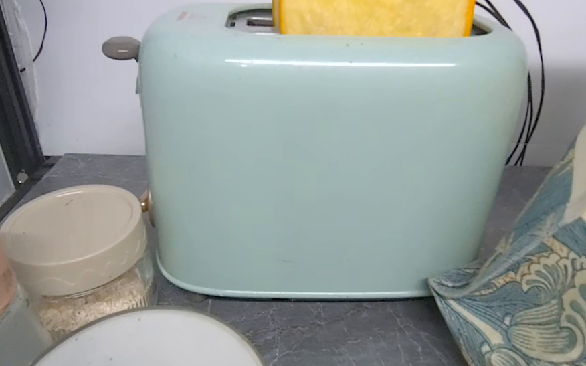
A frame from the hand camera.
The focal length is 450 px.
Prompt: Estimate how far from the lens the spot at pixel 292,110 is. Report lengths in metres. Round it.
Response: 0.24

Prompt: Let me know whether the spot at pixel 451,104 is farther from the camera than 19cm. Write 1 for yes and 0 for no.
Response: 1

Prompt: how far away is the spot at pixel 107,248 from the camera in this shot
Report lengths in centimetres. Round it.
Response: 24

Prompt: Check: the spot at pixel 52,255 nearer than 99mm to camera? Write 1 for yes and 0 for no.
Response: 0

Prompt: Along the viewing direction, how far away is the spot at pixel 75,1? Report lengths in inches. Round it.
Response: 19

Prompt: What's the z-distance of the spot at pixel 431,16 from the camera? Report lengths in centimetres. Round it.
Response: 26

